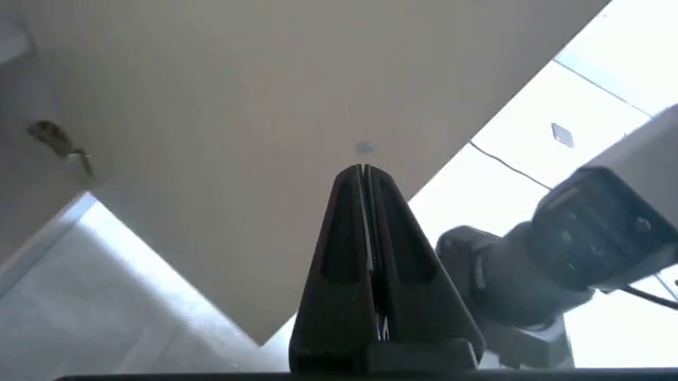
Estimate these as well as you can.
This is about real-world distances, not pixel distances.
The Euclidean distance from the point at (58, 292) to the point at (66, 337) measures 2.8 in.
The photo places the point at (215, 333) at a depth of 23.9 in.
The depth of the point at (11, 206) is 18.5 in.
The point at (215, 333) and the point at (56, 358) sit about 8.8 in from each other.
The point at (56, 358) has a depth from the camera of 19.7 in.
